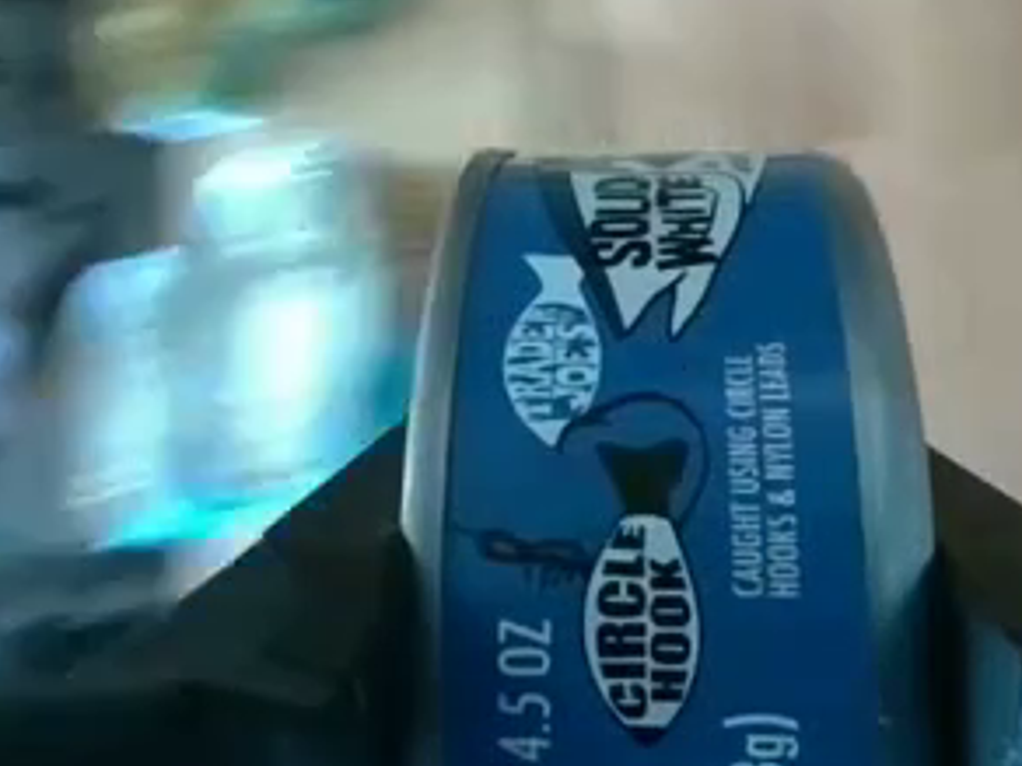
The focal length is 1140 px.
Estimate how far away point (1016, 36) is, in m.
0.315
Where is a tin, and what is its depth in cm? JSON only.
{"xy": [666, 456], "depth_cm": 7.8}
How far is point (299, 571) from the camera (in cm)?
6.9
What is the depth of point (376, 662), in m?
0.066
